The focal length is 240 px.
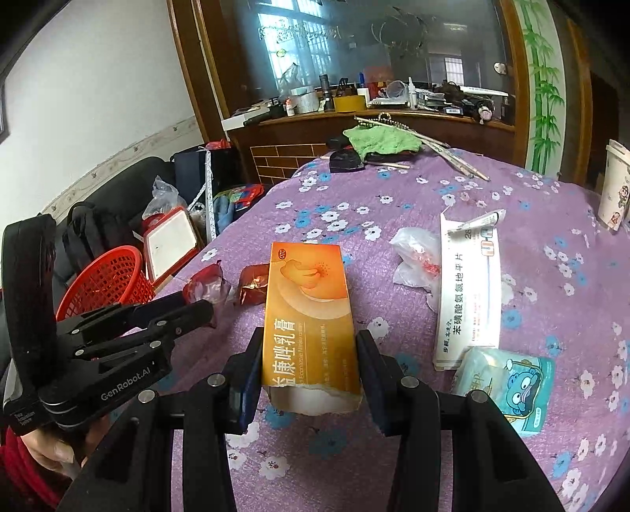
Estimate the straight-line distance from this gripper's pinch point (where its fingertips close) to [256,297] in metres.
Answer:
0.098

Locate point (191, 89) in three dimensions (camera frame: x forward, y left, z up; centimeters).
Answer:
(93.7, 66.6, 102.3)

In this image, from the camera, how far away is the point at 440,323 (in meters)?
0.144

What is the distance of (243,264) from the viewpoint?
27.9 cm

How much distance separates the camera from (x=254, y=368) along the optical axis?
0.088 m

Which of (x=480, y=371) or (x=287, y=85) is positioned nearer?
(x=480, y=371)

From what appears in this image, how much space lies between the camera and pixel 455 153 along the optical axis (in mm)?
433

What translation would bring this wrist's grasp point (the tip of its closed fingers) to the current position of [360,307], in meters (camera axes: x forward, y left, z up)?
(0.075, -0.041, 0.006)

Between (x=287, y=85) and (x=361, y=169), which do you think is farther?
(x=287, y=85)

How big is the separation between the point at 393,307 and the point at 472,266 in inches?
3.04

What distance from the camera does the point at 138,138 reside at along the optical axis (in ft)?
3.231

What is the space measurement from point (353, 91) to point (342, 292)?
0.880 meters

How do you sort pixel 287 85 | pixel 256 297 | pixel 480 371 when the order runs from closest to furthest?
1. pixel 480 371
2. pixel 256 297
3. pixel 287 85

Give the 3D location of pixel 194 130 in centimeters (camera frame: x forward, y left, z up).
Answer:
(128.4, 77.8, 94.7)

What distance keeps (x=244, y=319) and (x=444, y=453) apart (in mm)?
196

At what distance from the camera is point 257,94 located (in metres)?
1.001

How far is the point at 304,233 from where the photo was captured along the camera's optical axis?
0.997ft

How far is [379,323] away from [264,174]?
3.535ft

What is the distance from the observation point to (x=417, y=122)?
1.868 feet

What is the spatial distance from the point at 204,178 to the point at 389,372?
1.120 meters

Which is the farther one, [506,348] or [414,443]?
[506,348]

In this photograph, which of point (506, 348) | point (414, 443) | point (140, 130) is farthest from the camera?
point (140, 130)

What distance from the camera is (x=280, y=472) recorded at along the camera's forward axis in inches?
4.50

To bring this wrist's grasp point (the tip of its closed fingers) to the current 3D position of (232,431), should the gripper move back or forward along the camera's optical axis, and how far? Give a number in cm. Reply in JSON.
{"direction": "back", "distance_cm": 6.6}

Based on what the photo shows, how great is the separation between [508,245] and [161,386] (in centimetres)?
40.1

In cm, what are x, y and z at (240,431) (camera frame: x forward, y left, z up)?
(6.3, 2.3, -5.2)

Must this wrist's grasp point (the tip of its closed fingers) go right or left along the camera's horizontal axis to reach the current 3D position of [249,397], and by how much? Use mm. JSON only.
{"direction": "left", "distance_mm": 23}
